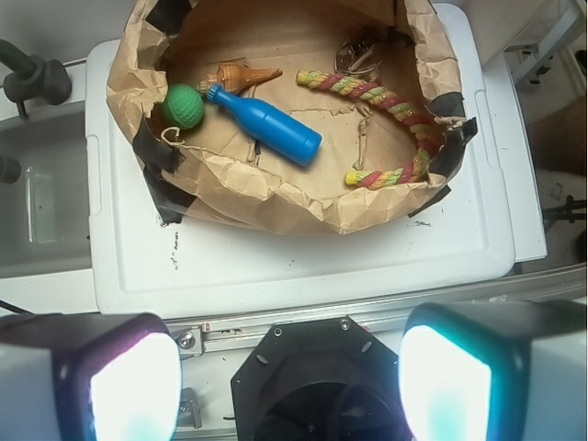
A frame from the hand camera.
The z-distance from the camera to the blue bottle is 11 inches.
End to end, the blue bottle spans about 4 inches.
